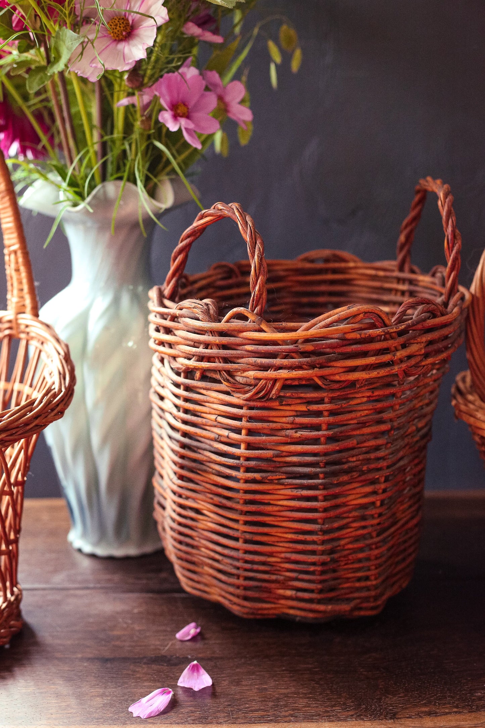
From the lens, the pale blue ceramic vase is about 77.4 cm away.
The wicker basket @ column 298, row 418 lies at a distance from the pale blue ceramic vase @ column 105, row 374 of about 20.4 cm.
The distance between the lens and the wicker basket handle loop @ column 447, row 228 is 69.7 cm.
When the spot at column 111, row 606 and the spot at column 264, row 18 are compared by distance to the camera, the closer is the spot at column 111, row 606.
